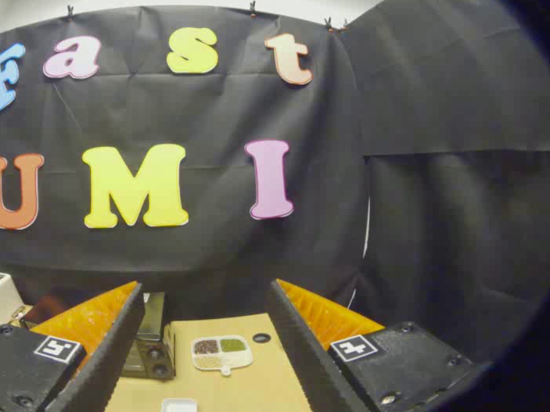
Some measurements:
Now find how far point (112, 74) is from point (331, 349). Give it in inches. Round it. 38 inches
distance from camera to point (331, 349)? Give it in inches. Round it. 3 inches
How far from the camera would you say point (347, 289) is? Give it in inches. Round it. 42 inches
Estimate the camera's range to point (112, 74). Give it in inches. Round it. 24 inches
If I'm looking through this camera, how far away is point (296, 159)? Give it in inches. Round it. 35 inches
